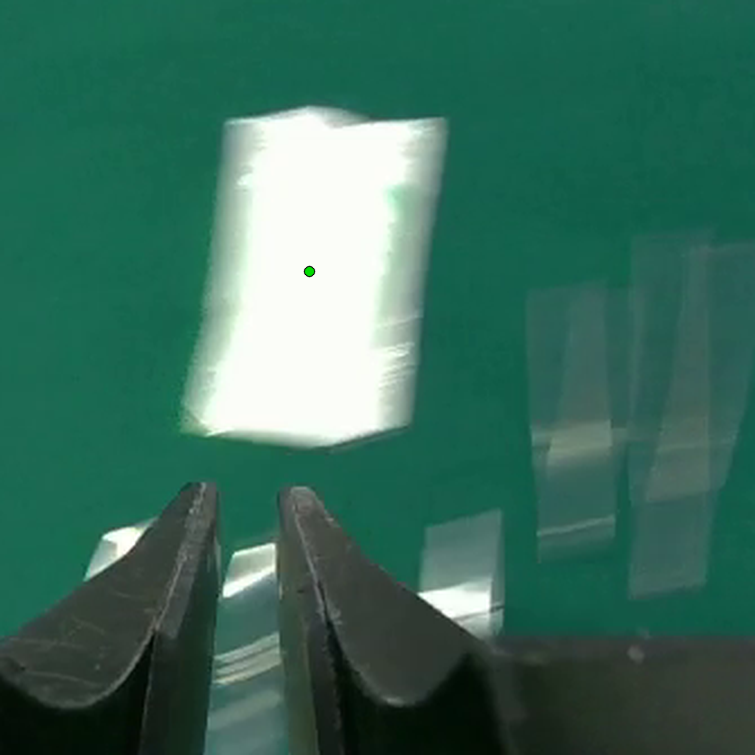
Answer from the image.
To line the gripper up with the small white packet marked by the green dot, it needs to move 2.7 centimetres to the right.
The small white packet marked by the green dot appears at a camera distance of 34.8 centimetres.
